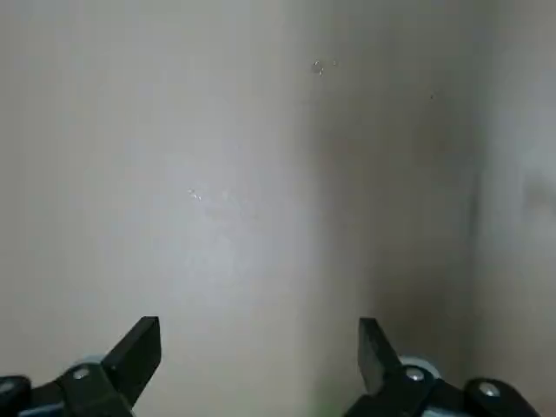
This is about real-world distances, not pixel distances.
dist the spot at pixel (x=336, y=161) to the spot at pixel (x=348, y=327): 11.5 inches
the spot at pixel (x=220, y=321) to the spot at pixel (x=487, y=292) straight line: 18.4 inches
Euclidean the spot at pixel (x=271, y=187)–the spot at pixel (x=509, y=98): 15.3 inches
